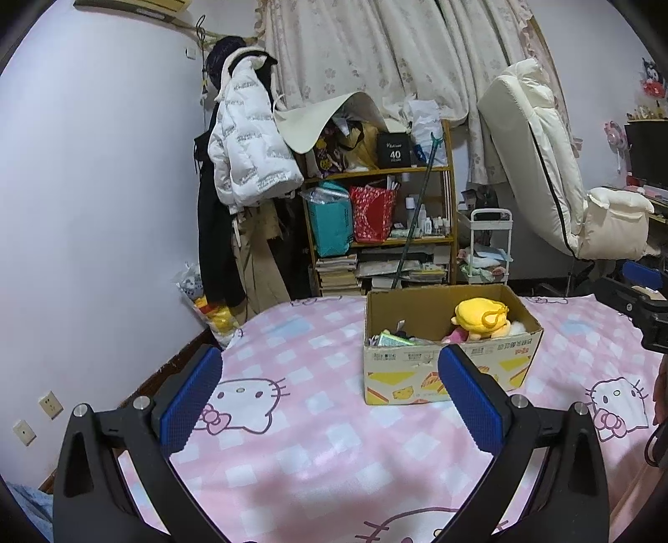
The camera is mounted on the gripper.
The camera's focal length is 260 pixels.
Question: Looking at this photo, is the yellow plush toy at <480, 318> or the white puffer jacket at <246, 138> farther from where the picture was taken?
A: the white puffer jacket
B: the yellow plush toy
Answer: A: the white puffer jacket

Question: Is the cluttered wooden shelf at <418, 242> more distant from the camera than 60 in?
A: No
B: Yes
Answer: A: No

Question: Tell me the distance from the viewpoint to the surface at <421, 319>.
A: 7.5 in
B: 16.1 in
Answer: B: 16.1 in

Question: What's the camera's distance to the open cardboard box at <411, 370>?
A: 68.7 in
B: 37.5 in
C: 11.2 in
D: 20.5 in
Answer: C: 11.2 in

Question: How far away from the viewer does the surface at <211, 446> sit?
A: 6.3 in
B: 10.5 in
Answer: B: 10.5 in

